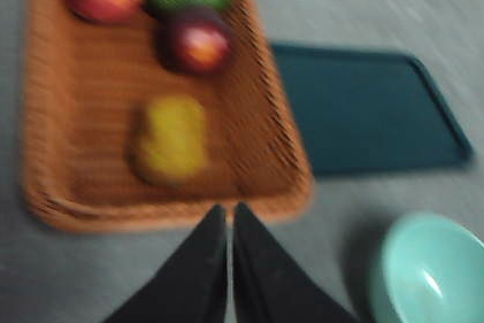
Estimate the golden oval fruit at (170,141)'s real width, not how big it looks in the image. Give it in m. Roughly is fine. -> roughly 0.05 metres
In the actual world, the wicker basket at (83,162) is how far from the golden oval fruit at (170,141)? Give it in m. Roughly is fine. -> roughly 0.07 metres
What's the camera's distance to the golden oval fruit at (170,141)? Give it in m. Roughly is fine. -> roughly 0.36 metres
